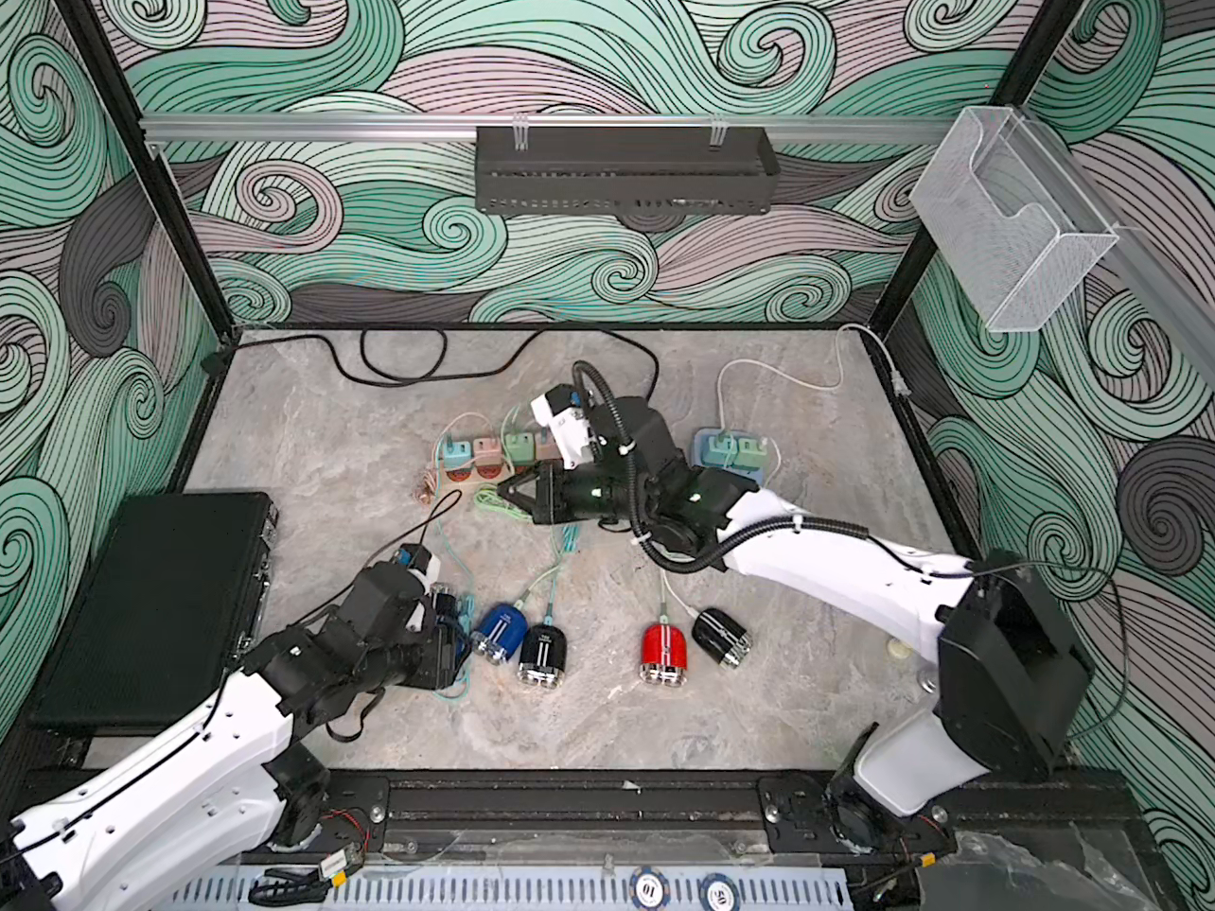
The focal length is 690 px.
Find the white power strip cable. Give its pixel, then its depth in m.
(903, 387), 1.188 m
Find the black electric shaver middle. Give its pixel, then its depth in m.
(544, 656), 0.835 m
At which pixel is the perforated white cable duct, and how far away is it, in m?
(591, 889), 0.713 m
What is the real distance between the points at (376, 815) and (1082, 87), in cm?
117.8
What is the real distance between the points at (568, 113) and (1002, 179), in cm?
60.4
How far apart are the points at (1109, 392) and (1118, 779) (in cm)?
43.8
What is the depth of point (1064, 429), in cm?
86.5
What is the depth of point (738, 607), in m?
0.904
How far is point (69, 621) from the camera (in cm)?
84.1
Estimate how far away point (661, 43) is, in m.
0.900
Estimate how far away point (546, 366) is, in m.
1.189
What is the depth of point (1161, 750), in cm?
73.4
